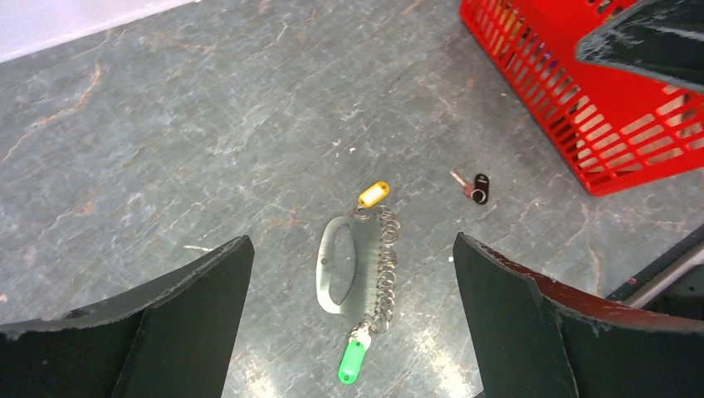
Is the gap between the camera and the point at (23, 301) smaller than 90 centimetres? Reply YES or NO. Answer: YES
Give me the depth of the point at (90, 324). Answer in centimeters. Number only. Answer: 6.2
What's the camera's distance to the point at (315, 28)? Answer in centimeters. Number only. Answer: 57.8
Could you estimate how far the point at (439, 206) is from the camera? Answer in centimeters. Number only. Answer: 49.9
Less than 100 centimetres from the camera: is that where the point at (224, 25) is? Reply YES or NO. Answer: YES
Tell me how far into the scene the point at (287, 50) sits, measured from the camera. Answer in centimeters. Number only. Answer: 55.9
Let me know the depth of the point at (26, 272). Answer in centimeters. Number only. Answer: 42.0
